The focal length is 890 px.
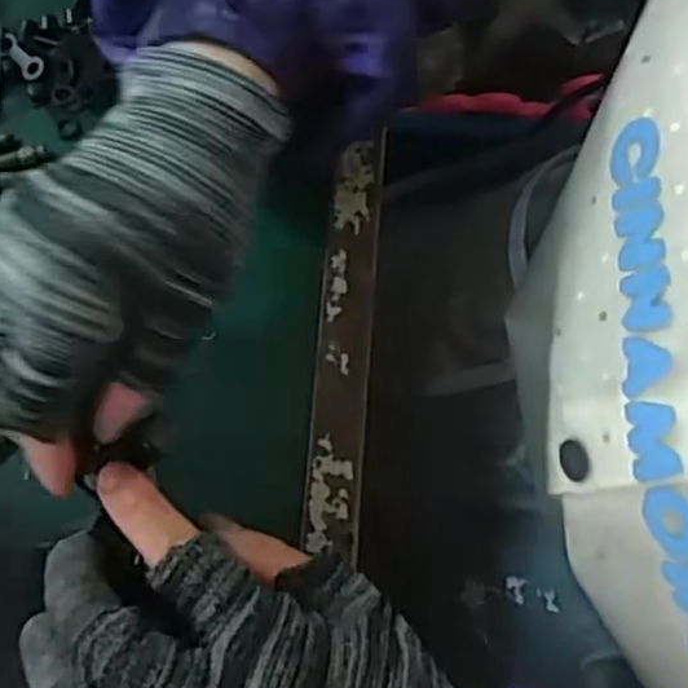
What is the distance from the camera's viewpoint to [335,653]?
246mm

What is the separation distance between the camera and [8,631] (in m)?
0.303

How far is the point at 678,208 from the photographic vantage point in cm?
24.4

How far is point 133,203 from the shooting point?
0.220 meters

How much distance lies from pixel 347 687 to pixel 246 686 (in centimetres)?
2.7

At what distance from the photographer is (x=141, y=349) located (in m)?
0.237

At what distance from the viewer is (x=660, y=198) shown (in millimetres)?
249

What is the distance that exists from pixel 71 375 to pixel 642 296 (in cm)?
15.3

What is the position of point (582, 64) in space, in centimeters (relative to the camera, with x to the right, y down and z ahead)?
(15.3, -18.6, 60.7)

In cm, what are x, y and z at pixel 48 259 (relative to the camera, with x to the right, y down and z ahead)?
(-7.4, -2.1, 21.1)

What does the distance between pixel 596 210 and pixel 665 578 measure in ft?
0.333

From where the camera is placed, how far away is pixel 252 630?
23.6 centimetres

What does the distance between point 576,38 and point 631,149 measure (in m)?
0.386

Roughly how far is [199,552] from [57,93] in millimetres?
214

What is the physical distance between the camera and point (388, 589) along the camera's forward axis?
420 mm

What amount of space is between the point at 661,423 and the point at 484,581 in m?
0.167

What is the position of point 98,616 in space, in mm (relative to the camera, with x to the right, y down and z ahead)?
(-65, 71, 230)

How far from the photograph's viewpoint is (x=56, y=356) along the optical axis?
0.219 m
